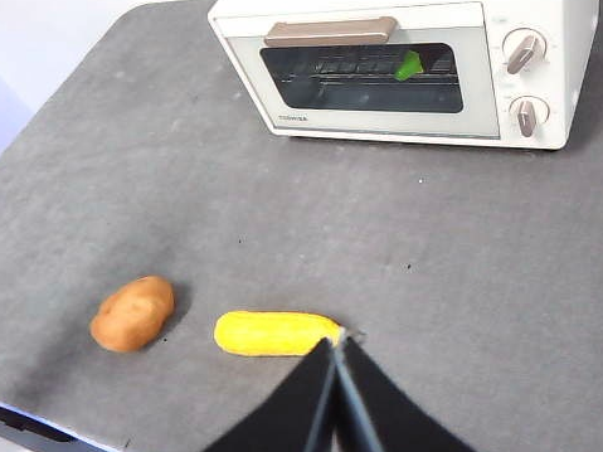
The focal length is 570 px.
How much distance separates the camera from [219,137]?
82.2cm

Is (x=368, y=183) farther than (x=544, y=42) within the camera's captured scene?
Yes

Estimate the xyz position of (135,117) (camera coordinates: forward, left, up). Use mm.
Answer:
(932, 264, 172)

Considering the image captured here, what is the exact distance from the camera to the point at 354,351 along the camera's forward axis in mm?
120

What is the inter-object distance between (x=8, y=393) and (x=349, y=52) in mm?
540

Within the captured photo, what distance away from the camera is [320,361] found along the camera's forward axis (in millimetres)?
112

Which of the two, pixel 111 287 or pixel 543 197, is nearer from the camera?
pixel 543 197

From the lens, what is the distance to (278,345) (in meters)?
0.54

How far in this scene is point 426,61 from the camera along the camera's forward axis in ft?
1.82

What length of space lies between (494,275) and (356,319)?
14.0 cm

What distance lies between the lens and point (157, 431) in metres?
0.57

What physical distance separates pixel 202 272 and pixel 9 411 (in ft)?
0.87

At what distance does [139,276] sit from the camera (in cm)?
70.9

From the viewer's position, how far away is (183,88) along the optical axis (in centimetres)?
93.3

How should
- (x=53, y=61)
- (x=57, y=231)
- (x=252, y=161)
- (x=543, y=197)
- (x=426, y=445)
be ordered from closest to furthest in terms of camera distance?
(x=426, y=445) → (x=543, y=197) → (x=252, y=161) → (x=57, y=231) → (x=53, y=61)

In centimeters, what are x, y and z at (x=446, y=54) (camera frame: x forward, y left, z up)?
(53.7, -13.7, 16.3)

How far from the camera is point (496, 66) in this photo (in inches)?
20.16

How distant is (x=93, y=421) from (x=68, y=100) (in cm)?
64.1

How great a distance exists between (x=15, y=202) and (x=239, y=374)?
531mm

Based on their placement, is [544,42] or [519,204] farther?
[519,204]

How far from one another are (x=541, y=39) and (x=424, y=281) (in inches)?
9.55

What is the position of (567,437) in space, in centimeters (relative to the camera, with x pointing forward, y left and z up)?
(42.7, -20.6, -16.5)

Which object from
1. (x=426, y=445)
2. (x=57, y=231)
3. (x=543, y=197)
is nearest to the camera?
(x=426, y=445)
